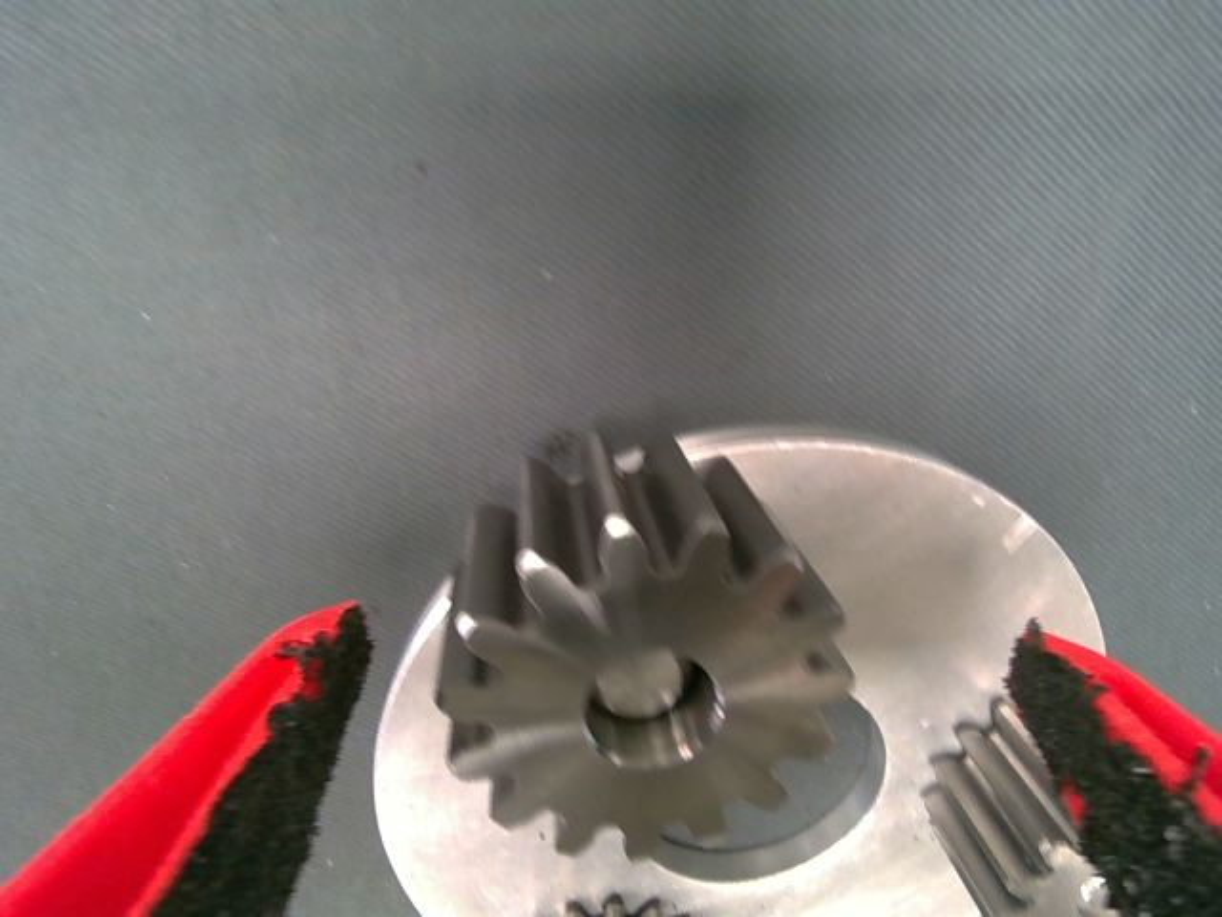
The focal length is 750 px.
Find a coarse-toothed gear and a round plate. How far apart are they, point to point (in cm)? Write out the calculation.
Coarse-toothed gear: at (642, 658), depth ≈ 8.0 cm
Round plate: at (940, 572), depth ≈ 11.8 cm
Gap across the image ≈ 4.9 cm
Depth gap = 11.8 − 8.0 = 3.8 cm
Distance = √(gap across the image² + depth gap²) = √(4.9² + 3.8²) = 6.2 cm
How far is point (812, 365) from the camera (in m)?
0.117
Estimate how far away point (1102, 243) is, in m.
0.114
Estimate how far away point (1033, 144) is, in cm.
10.8
